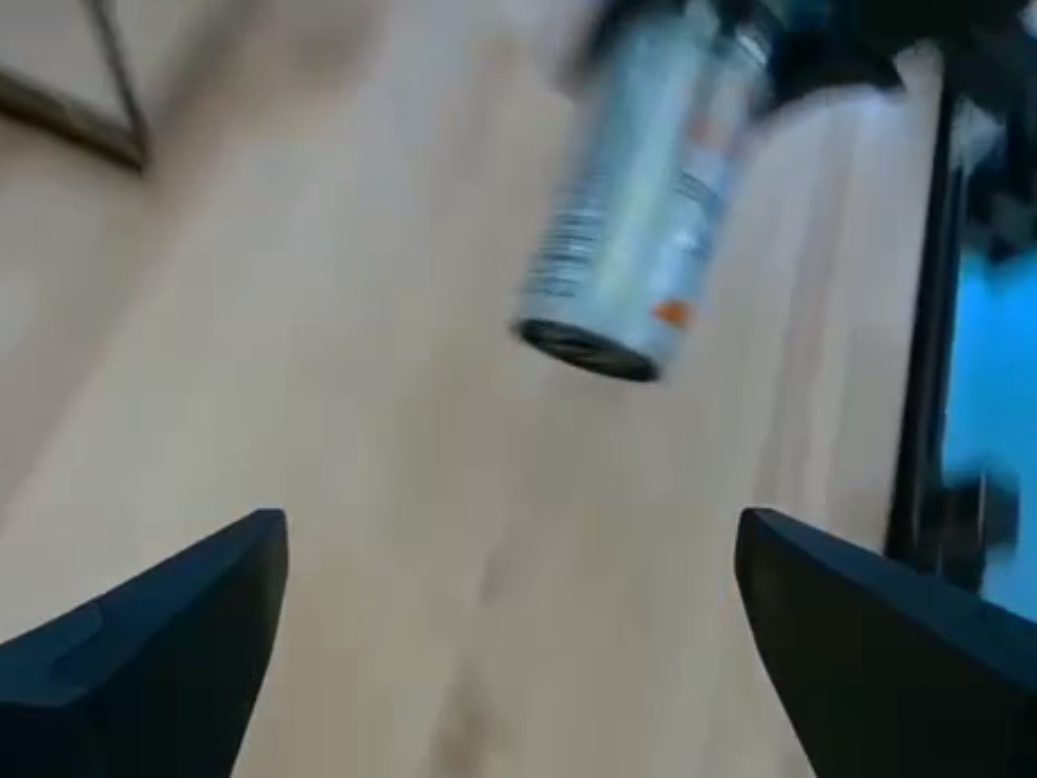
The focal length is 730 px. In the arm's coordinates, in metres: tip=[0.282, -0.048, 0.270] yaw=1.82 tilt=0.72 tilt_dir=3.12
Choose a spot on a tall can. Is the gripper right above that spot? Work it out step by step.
Tall can: pixel (682, 77)
Going straight down, the gripper lands at: (332, 633)
Offset right in the picture: about 0.083 m
Offset up in the picture: about 0.159 m
Picture right, in the arm's axes = (cos(yaw), sin(yaw)) = (cos(1.82), sin(1.82)) = (-0.247, 0.969)
Picture up, in the arm's axes = (-sin(yaw), cos(yaw)) = (-0.969, -0.247)
Move = offset right * picture right + offset up * picture up = 0.083 * (-0.247, 0.969) + 0.159 * (-0.969, -0.247) = (-0.175, 0.041) m
Target = tip + move = (0.282, -0.048) + (-0.175, 0.041) = (0.107, -0.007) m
Length of the move = sqrt((-0.175)^2 + 0.041^2) = 0.180 m
Lined up (within 0.02 m)? 0.180 >= 0.02, so no
